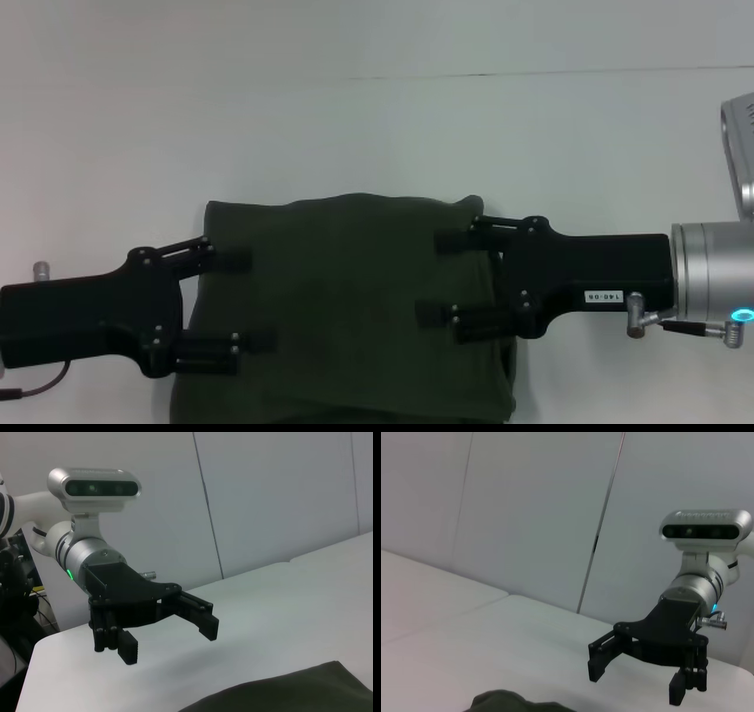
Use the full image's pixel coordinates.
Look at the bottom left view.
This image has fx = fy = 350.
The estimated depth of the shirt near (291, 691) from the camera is 39.8 cm.
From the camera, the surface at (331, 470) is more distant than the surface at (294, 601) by 21.3 cm.
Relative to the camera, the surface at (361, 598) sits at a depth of 57.9 cm.
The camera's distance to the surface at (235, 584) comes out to 78.2 cm.
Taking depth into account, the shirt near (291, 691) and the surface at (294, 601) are 25.8 cm apart.
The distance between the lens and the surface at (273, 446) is 79.7 cm.
